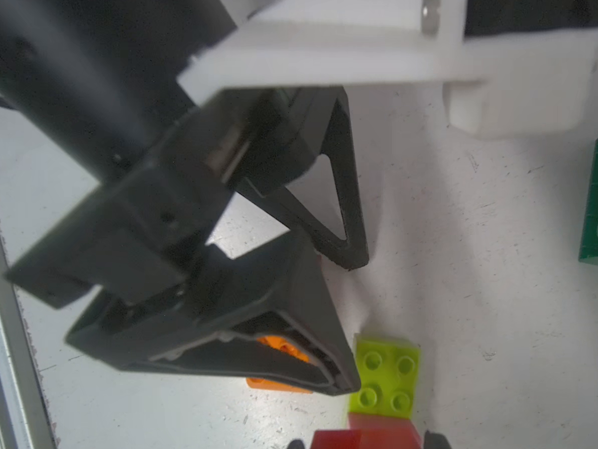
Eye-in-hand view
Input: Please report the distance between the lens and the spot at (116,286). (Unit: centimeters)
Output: 7.9 centimeters.
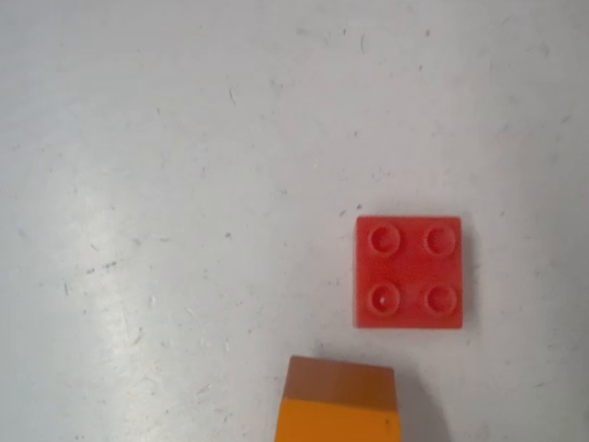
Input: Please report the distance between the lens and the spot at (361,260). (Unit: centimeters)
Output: 14.9 centimeters.
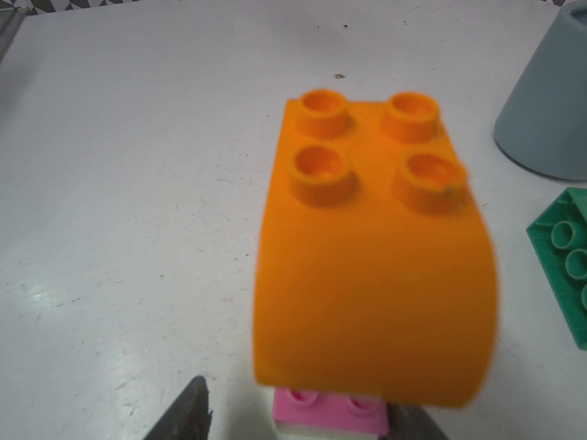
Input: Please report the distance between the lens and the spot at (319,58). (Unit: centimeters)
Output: 29.7 centimeters.
